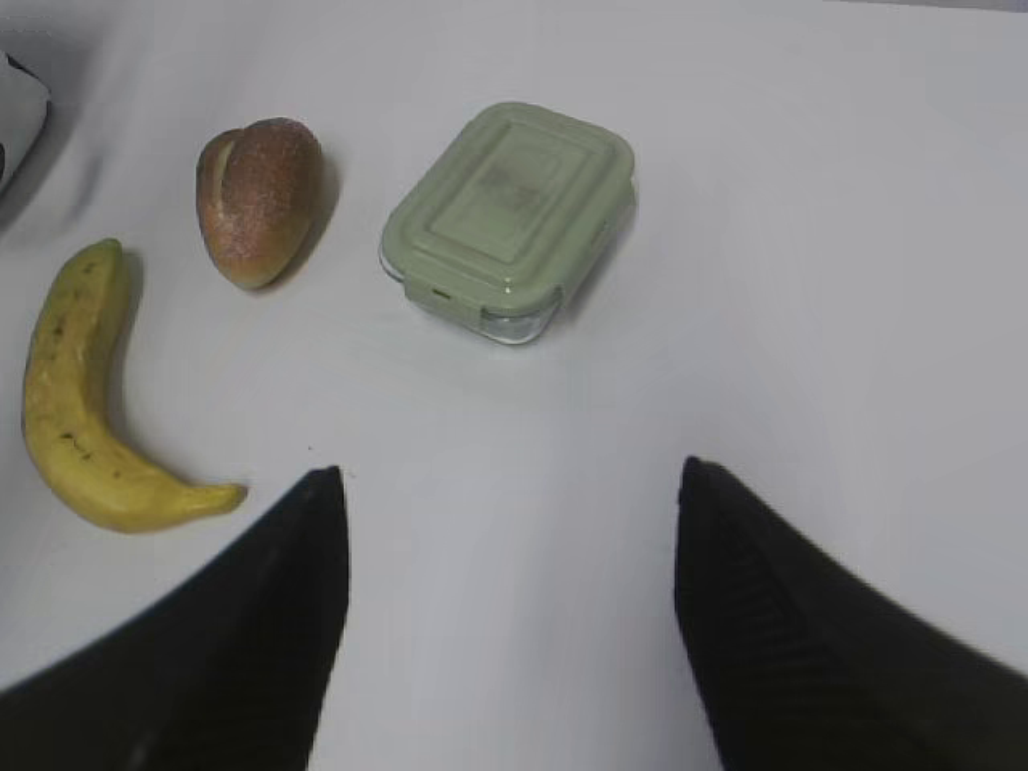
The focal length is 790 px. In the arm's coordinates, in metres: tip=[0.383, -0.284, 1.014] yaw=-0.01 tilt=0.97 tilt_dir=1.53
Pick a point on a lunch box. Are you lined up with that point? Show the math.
Lunch box: pixel (506, 211)
Where the gripper would land if lowered vertically: (473, 719)
Gap right in the picture ≈ 0.014 m
Gap up in the picture ≈ 0.236 m
Picture right, in the arm's axes = (cos(yaw), sin(yaw)) = (cos(-0.01), sin(-0.01)) = (1.000, -0.010)
Picture up, in the arm's axes = (-sin(yaw), cos(yaw)) = (0.010, 1.000)
Move = gap right × picture right + gap up × picture up = 0.014 × (1.000, -0.010) + 0.236 × (0.010, 1.000) = (0.016, 0.236) m
Target = tip + move = (0.383, -0.284) + (0.016, 0.236) = (0.399, -0.048) m
Distance to move = √(0.016² + 0.236²) = 0.237 m
Lined up (within 0.02 m)? 0.237 ≥ 0.02, so no
